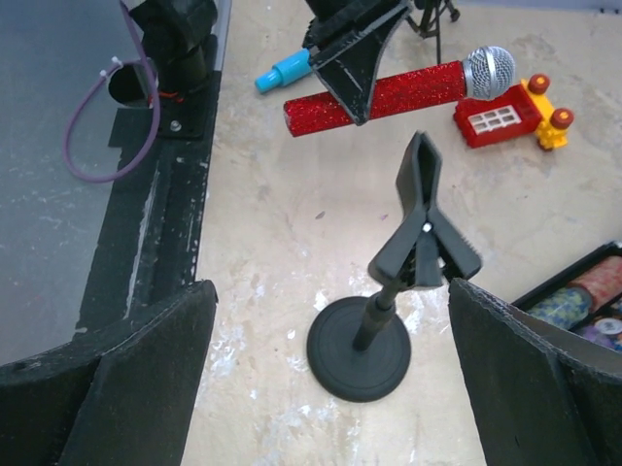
How long is a straight line from the fingertips to the red glitter microphone?
34.8 centimetres.

